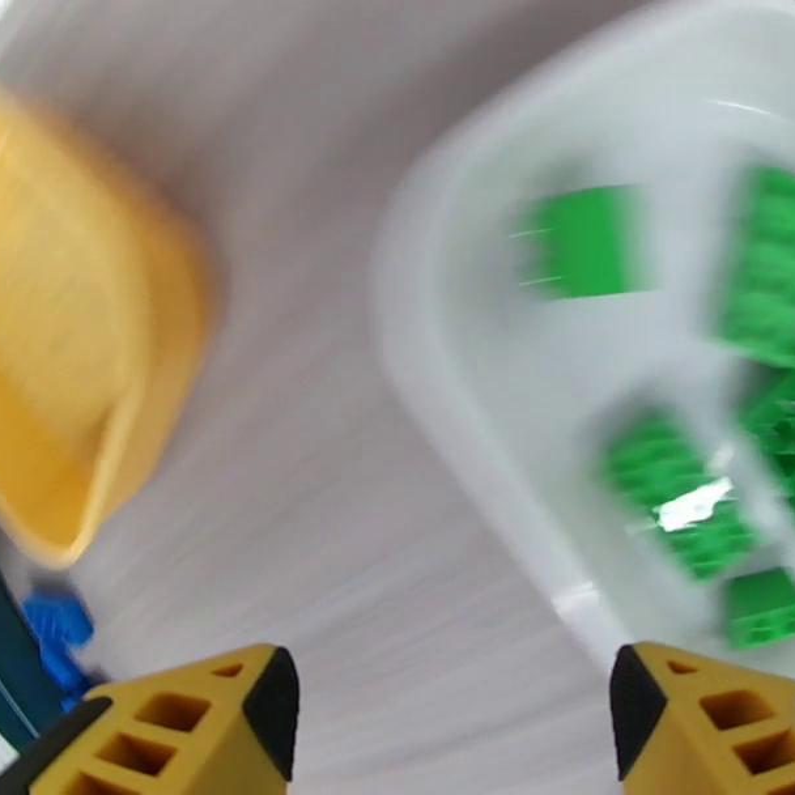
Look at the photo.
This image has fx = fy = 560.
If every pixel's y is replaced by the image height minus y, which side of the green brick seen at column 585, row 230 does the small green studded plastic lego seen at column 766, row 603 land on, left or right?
right

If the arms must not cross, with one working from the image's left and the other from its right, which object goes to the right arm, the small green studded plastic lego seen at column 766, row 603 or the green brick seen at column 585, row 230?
the small green studded plastic lego

